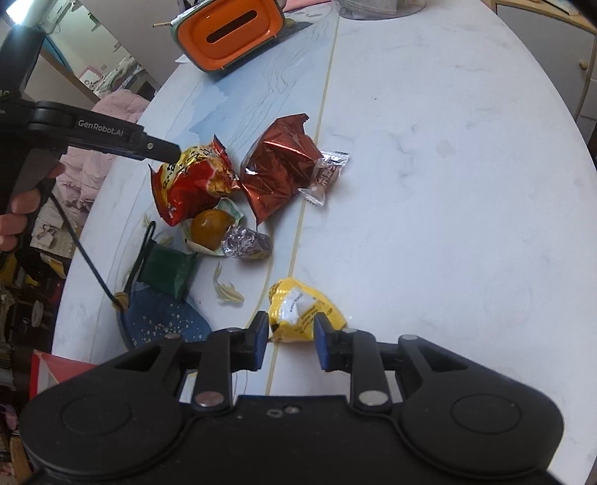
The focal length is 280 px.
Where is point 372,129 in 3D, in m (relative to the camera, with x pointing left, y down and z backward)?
(-0.081, -0.128, -0.256)

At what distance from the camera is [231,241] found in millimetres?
232

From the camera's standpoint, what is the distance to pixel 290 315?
0.13 metres

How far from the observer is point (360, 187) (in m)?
0.24

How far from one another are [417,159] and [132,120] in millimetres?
1050

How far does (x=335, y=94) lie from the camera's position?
0.30 meters

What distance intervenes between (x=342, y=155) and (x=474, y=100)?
170mm

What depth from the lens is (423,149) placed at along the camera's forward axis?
0.739 ft

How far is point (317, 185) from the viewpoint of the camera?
236 millimetres

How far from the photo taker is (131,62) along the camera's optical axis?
7.804 feet

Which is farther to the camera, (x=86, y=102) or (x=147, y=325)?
(x=86, y=102)

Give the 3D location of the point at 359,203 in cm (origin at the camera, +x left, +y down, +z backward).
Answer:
(-5.7, -4.4, -23.2)

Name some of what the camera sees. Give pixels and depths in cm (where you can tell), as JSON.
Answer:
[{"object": "dark red foil packet", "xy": [279, 171], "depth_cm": 23.2}, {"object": "dark green packet", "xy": [168, 268], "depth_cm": 28.2}, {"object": "small yellow packet", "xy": [302, 310], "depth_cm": 13.6}, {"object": "clear red-printed packet", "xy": [328, 171]}, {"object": "blue pouch", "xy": [165, 321], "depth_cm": 27.1}, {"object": "orange-brown wrapped snack", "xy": [208, 228], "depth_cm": 25.6}]

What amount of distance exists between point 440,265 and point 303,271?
0.11 meters

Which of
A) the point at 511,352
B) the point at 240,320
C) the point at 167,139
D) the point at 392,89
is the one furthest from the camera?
the point at 167,139

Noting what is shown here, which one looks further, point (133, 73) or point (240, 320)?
point (133, 73)

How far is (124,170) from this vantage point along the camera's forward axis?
1.491 feet

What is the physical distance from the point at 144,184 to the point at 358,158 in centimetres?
33.6
